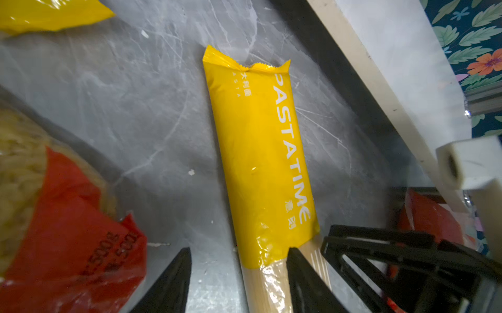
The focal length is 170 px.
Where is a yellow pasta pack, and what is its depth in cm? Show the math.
Position in the image: (274, 217)
Edges: (247, 67), (283, 258)
Span in the image = √((283 - 247)² + (258 - 67)²) = 194 px
Physical span ≈ 14.4 cm
Depth = focal length · physical span / span in the image = 170 · 14.4 / 194 = 12.6 cm
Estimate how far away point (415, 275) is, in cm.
12.6
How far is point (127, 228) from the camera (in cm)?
9.3
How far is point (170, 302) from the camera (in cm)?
6.9
